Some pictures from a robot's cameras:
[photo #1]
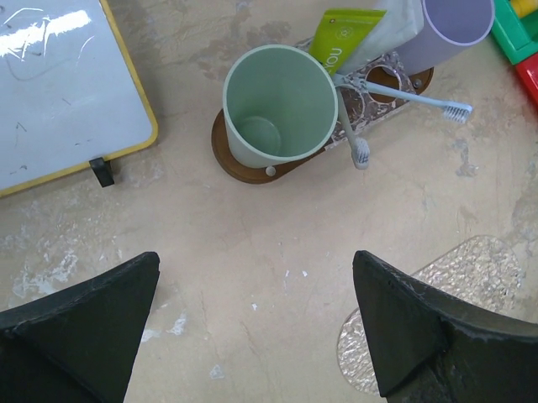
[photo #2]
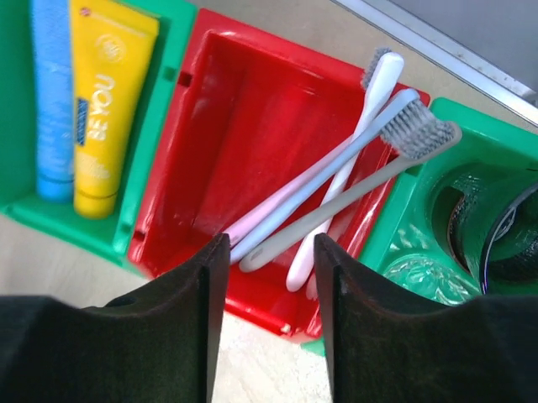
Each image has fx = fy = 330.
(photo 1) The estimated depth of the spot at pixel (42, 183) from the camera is 34.4 cm.
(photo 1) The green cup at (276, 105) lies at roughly 32.7 cm from the camera.
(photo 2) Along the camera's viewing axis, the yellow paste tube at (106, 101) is 19.6 cm out.
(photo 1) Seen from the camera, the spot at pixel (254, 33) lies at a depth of 39.9 cm.
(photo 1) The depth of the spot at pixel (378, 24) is 25.8 cm.
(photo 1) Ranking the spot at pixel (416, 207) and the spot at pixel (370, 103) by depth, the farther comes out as the spot at pixel (416, 207).
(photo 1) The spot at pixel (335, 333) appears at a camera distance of 40.3 cm.
